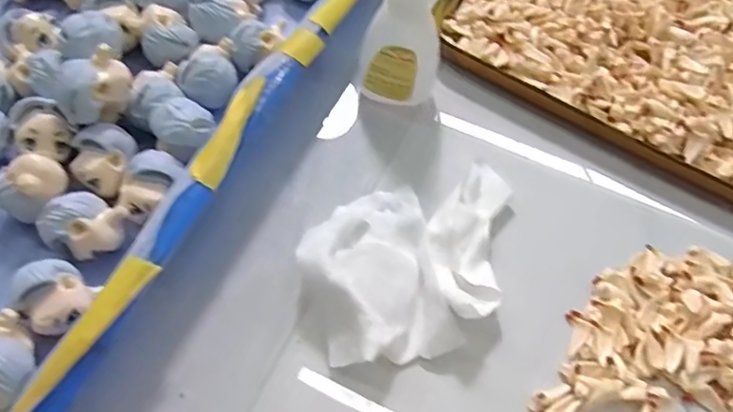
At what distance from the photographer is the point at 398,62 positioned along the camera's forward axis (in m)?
0.242

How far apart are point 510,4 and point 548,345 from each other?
0.538ft

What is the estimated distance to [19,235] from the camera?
0.215 m

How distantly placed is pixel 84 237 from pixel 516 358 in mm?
162

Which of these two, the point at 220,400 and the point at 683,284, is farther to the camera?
the point at 683,284

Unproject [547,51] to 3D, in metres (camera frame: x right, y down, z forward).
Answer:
(0.085, -0.073, 0.267)

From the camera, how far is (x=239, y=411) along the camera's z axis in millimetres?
193

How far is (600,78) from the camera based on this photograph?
0.849 feet

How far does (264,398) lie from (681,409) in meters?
0.147

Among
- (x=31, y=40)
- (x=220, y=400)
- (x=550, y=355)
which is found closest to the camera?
(x=220, y=400)

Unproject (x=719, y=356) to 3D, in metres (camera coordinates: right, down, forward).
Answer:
(0.125, 0.053, 0.200)

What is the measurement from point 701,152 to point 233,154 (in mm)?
193

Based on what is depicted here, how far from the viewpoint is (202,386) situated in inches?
7.71

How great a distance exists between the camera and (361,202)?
9.26 inches

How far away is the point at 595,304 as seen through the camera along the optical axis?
21.5 centimetres

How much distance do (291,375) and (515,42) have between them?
0.178 metres

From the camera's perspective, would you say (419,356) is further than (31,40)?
No

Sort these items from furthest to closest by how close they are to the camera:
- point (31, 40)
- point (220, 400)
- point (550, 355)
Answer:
point (31, 40), point (550, 355), point (220, 400)

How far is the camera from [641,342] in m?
0.206

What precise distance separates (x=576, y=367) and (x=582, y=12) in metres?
0.172

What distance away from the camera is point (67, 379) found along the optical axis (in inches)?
6.57

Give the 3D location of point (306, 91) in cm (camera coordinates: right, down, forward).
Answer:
(-2.5, -4.9, 24.0)
